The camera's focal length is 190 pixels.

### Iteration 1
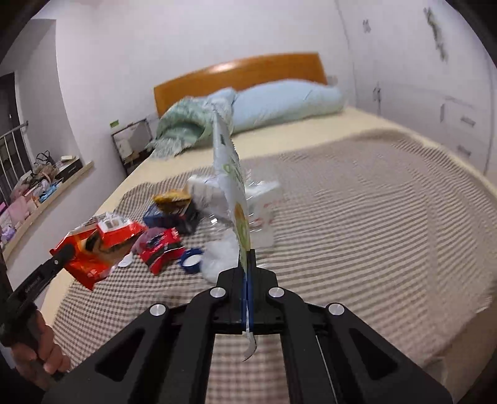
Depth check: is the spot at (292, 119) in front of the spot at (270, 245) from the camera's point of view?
No.

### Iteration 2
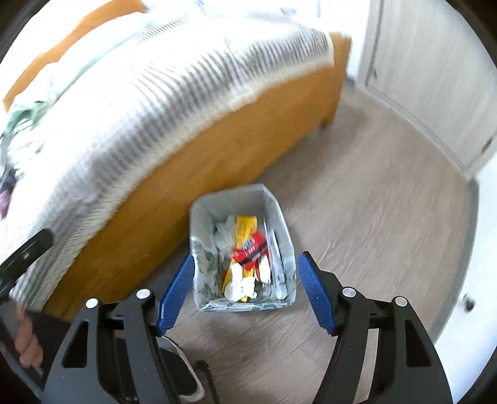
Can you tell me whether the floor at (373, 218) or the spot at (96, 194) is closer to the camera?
spot at (96, 194)
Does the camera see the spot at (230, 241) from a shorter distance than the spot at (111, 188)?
No.

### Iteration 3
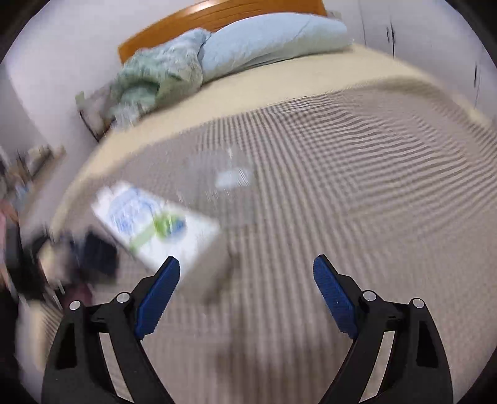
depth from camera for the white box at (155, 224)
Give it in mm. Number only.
179
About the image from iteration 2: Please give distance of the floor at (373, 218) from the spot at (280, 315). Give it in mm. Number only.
463

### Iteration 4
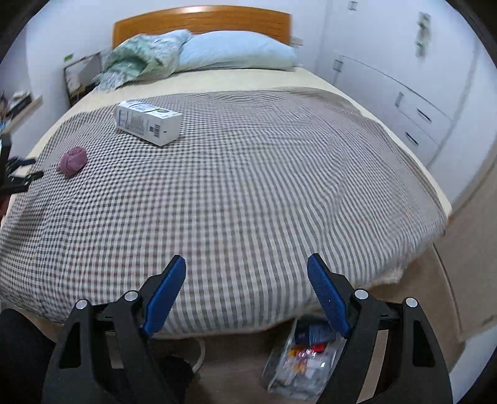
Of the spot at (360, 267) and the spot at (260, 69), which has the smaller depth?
spot at (360, 267)
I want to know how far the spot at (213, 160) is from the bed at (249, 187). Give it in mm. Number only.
103
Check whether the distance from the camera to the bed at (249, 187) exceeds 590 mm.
No.

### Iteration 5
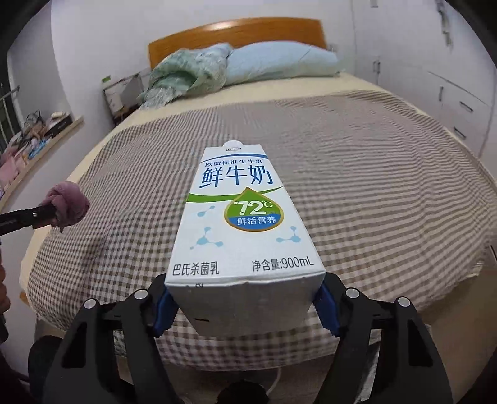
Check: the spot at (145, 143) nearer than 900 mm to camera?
Yes.

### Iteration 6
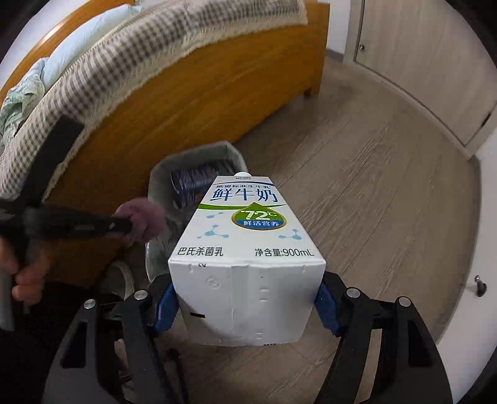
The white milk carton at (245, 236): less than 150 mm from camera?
Yes.
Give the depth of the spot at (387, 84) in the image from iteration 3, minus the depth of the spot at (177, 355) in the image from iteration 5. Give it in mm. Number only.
206
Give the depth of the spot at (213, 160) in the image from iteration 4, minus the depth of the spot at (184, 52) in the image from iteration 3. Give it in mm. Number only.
-222
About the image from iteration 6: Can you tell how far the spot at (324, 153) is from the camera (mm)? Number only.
588
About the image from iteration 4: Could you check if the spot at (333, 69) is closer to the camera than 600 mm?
No.
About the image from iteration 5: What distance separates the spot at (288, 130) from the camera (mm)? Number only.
464
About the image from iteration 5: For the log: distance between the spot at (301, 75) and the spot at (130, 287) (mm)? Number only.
1443
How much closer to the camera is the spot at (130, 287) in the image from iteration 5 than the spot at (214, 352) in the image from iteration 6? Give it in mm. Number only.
197
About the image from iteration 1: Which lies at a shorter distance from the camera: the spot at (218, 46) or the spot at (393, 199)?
spot at (393, 199)
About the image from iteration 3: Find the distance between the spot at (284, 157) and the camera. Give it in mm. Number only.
287
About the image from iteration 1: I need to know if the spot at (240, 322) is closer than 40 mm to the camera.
No.
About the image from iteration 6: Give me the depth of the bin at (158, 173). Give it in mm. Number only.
410
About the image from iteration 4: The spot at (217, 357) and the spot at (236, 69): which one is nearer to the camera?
spot at (217, 357)
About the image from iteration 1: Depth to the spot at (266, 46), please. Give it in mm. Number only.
1432
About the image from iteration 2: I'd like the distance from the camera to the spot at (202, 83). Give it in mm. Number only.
261
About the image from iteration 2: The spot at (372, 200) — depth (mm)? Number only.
608
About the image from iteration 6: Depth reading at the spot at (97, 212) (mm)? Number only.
354
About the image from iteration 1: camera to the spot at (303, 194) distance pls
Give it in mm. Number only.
491
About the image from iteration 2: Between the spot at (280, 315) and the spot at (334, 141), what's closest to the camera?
spot at (280, 315)
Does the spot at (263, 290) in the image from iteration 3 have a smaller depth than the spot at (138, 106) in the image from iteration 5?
Yes.
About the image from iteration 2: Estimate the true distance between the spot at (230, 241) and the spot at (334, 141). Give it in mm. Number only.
613
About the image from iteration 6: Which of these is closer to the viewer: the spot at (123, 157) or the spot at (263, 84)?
spot at (123, 157)
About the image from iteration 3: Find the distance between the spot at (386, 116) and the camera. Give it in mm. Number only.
284
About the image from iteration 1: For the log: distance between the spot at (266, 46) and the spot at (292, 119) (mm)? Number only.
1056
